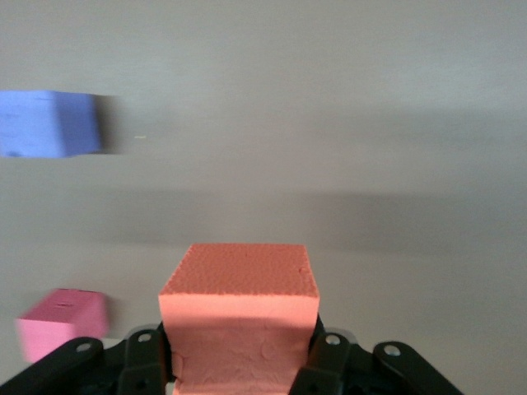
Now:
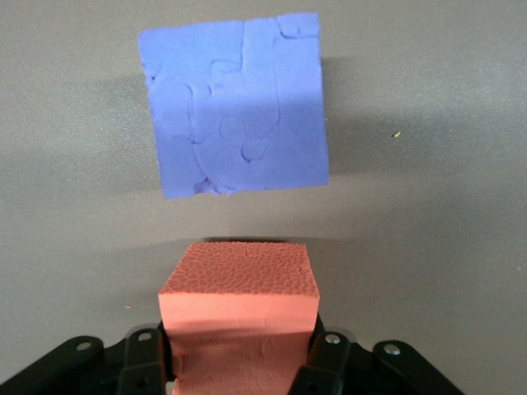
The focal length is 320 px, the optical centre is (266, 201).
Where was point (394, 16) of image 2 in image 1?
[127, 78]
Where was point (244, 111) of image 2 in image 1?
[18, 125]
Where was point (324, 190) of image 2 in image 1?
[101, 160]
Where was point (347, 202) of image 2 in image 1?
[112, 168]
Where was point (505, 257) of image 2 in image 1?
[195, 206]
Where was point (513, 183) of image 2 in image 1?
[195, 167]
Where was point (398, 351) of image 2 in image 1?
on the gripper
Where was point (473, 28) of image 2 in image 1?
[166, 87]
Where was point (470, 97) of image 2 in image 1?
[169, 121]
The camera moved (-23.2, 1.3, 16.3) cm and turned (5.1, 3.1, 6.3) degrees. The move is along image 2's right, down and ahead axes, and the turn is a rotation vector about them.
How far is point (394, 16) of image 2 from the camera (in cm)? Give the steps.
Match in image 1: (127, 78)
Lens distortion: small
Without the rotation = (127, 78) rotated by (-5.1, -3.1, -6.3) degrees = (99, 124)
Shift in x = 99 - 394 = -295 px
Pixels from centre = 99 - 266 = -167 px
Depth = (focal length * move right - pixels from centre * move ahead) / shift = (320 * (-23.2) - (-167) * 16.3) / (-295) = (-7424 - (-2722.1)) / (-295) = -4701.9 / (-295) = 15.9 cm
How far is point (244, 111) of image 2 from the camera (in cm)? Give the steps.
Match in image 1: (18, 125)
Lens distortion: small
Without the rotation = (18, 125) rotated by (-5.1, -3.1, -6.3) degrees = (-13, 181)
Shift in x = -13 - 244 = -257 px
Pixels from centre = -13 - 266 = -279 px
Depth = (focal length * move right - pixels from centre * move ahead) / shift = (320 * (-23.2) - (-279) * 16.3) / (-257) = (-7424 - (-4547.7)) / (-257) = -2876.3 / (-257) = 11.2 cm
